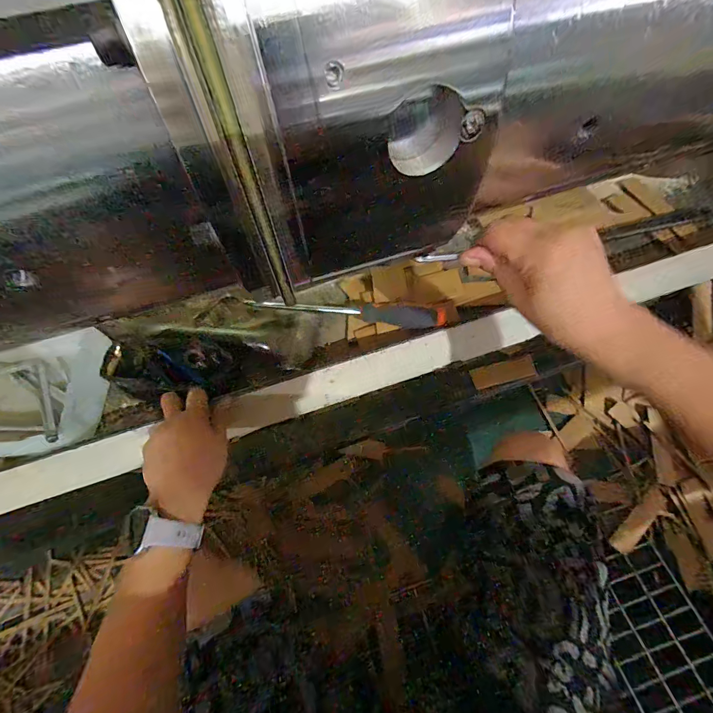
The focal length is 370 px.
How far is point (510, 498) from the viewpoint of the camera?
0.503m

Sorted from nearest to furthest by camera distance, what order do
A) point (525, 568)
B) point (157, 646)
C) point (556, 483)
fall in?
point (157, 646) < point (525, 568) < point (556, 483)

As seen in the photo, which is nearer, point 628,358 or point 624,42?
point 628,358

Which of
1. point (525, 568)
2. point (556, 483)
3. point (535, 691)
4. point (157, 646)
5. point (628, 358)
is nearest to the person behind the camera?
point (628, 358)

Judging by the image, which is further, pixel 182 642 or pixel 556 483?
pixel 556 483

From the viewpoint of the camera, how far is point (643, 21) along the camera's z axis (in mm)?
291

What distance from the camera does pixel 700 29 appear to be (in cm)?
27.4

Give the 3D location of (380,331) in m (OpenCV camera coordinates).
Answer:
(0.033, -0.033, 0.495)

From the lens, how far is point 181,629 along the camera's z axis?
30.6cm

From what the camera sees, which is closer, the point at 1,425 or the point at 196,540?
the point at 196,540

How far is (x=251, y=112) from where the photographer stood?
13.5 centimetres

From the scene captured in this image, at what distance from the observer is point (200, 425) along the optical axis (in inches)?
15.24

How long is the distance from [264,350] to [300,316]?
0.065 metres

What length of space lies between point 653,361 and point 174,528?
1.306 feet

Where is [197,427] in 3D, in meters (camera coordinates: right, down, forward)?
(-0.166, 0.074, 0.382)

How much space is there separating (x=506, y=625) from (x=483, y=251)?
17.00 inches

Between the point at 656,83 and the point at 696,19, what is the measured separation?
41 mm

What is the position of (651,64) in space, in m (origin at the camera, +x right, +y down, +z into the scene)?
(0.243, -0.241, 0.303)

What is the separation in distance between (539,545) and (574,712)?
0.153m

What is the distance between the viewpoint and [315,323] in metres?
0.493

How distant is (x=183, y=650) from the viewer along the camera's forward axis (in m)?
0.303

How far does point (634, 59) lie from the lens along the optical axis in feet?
1.012

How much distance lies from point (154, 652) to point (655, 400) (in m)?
0.415
